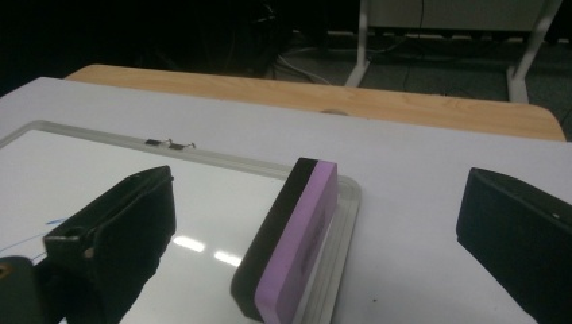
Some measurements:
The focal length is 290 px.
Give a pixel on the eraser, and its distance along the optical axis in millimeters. x=290, y=236, 171 mm
